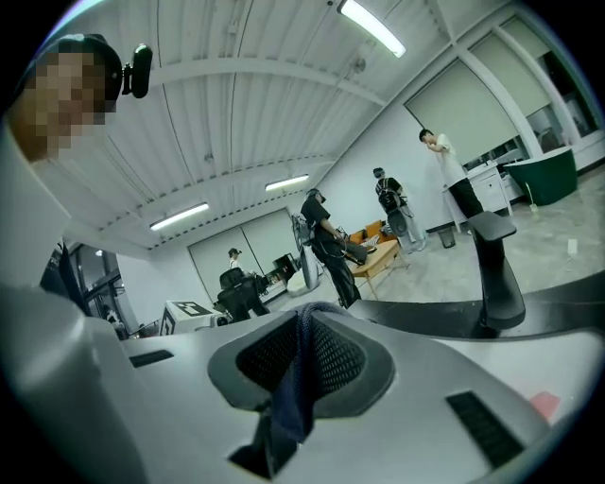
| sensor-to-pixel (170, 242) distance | 11 ft |
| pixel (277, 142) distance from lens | 8 ft |
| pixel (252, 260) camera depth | 14 ft |
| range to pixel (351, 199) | 13 ft |
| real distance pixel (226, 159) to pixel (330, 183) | 10 ft |
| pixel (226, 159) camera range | 7 ft |
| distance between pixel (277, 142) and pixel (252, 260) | 11 ft |
